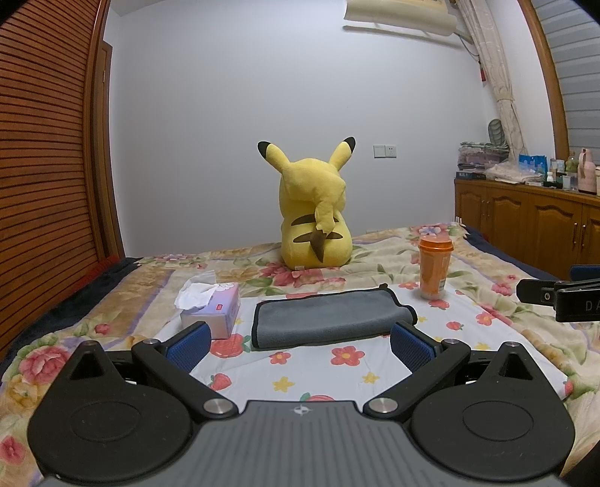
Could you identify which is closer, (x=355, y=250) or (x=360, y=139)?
(x=355, y=250)

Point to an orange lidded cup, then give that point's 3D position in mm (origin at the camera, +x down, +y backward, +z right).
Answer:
(435, 268), at (20, -566, 290)

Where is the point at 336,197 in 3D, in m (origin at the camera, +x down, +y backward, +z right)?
(-0.189, -0.839, 0.101)

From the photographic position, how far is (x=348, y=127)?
1.76m

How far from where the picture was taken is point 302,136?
175.1cm

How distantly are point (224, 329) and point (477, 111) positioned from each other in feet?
8.00

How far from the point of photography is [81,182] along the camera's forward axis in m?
0.72

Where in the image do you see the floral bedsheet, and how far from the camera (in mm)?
(311, 371), 398 mm

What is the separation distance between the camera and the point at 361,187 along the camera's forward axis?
1888 millimetres

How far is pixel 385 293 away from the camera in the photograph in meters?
0.62

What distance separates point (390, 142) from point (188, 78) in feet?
4.99

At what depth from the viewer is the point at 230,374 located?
1.299 feet

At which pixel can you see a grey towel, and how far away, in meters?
(326,317), 0.534 meters

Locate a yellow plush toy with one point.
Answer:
[315, 217]

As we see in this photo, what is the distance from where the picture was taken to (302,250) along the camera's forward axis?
86.7 cm

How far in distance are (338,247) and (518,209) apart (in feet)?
4.06

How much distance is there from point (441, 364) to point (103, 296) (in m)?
0.85

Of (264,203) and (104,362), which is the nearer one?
(104,362)

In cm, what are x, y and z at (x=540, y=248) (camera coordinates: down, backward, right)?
(-5.8, -110.3, 128.7)

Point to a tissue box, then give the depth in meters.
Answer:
[214,307], 0.500 meters

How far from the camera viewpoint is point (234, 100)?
1.63 m

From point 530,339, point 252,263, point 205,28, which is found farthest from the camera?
point 205,28

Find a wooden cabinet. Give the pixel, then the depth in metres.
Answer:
(525, 221), 1.210 metres
